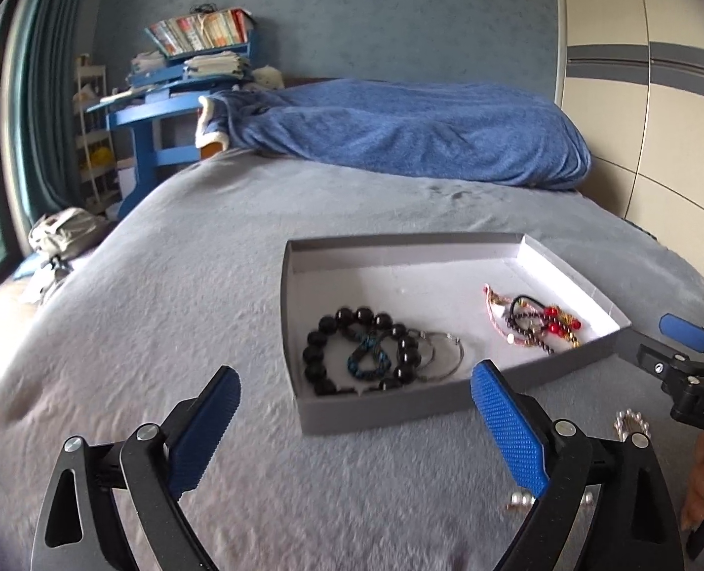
The difference in camera distance, the point at (263,139) minus the point at (181,174), is 277 millimetres.
The difference in camera distance, the point at (183,264) minus the point at (390,421), is 143 millimetres.
The difference in camera distance, the point at (226,96) minus the point at (536,277), is 488 millimetres.
